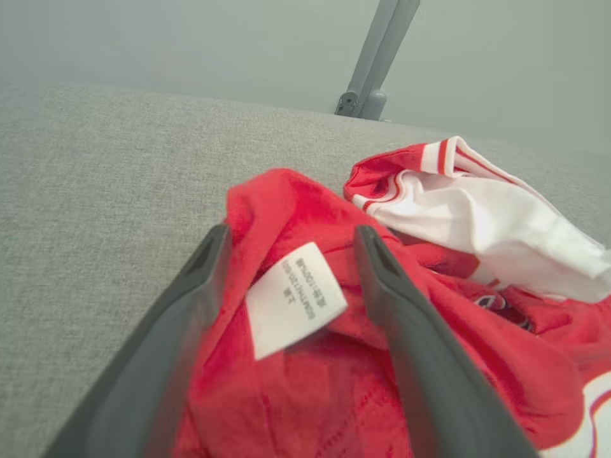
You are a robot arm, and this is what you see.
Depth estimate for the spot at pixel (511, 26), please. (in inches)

Estimated at 21.0 inches.

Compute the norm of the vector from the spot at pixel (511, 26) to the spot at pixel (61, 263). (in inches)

Just about 28.1 inches.

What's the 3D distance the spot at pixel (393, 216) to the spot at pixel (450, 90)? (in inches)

I'd say 23.6 inches.

